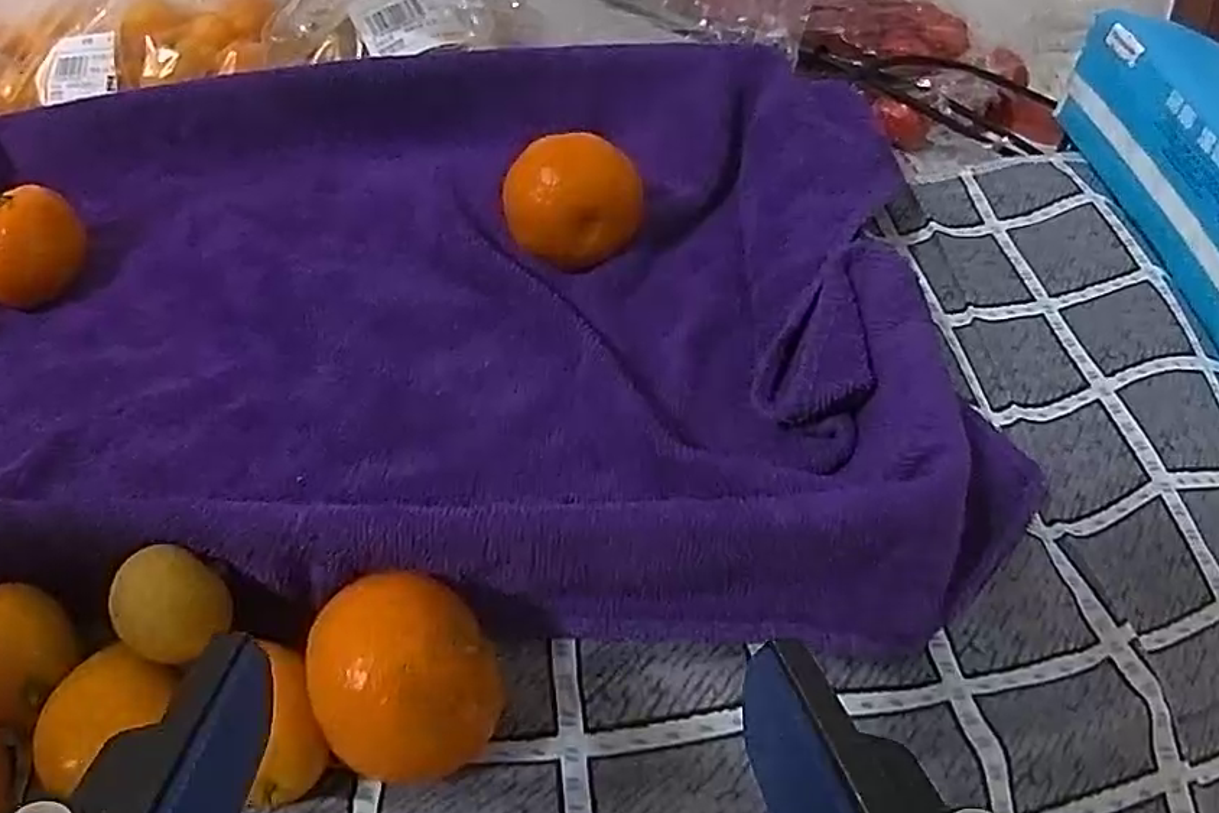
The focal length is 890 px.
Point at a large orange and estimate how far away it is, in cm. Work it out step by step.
Pixel: (403, 675)
Edges: (383, 574), (424, 779)
Size in pixels = √((424 − 383)² + (779 − 574)²) = 209 px
True size ≈ 3.9 cm
Depth = focal length × true size ÷ size in pixels = 890 × 3.9 ÷ 209 = 16.6 cm
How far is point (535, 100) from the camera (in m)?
0.302
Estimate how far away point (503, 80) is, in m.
0.302
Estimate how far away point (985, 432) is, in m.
0.200
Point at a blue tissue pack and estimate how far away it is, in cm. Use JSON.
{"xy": [1213, 224], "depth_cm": 21.0}
